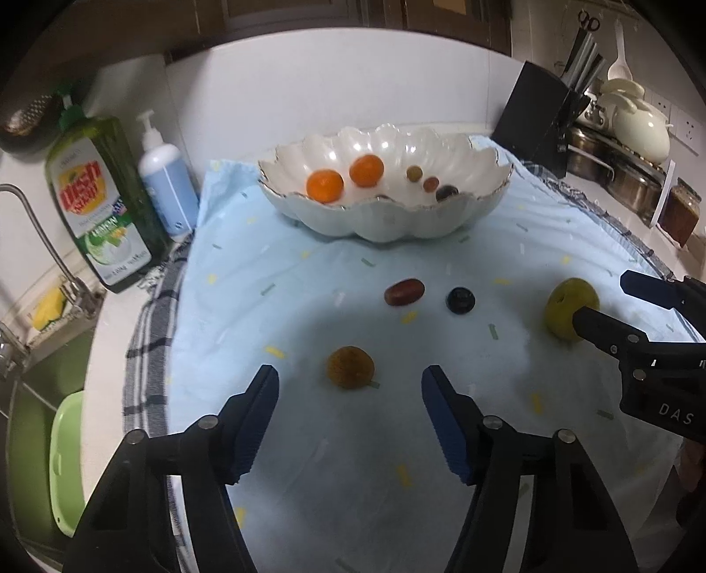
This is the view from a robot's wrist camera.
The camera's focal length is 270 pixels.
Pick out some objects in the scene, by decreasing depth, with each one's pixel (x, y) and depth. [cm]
1. brown round fruit: [414, 173]; 32.7 cm
2. brown round fruit: [366, 171]; 31.1 cm
3. brown round fruit: [430, 185]; 30.7 cm
4. dark blueberry: [443, 192]; 27.2 cm
5. brown round fruit: [406, 292]; 19.8 cm
6. dark blueberry: [460, 300]; 18.9 cm
7. white scalloped bowl: [398, 207]; 17.9 cm
8. brown round fruit: [349, 367]; 15.2 cm
9. yellow-green fruit: [572, 294]; 14.4 cm

